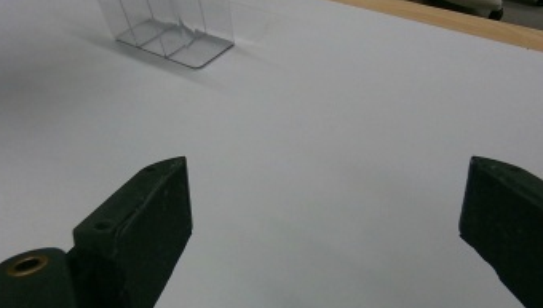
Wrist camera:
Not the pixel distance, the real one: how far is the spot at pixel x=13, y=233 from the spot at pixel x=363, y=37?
approx. 33.4 cm

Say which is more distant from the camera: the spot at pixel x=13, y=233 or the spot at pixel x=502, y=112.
the spot at pixel x=502, y=112

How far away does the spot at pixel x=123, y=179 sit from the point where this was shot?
approx. 24.2 cm

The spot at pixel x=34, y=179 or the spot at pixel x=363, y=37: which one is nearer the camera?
the spot at pixel x=34, y=179

